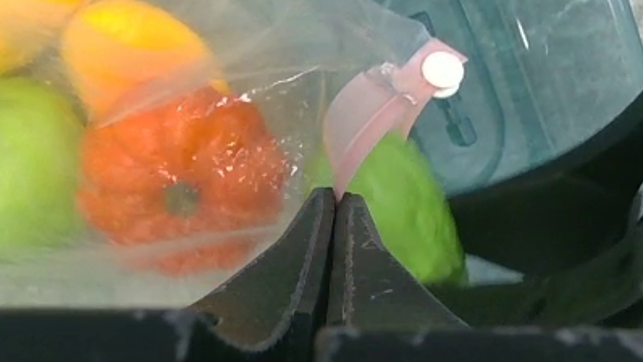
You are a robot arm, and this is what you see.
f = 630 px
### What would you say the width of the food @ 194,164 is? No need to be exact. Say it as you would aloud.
Eight centimetres.

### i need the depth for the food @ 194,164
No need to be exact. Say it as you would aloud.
Twenty-five centimetres.

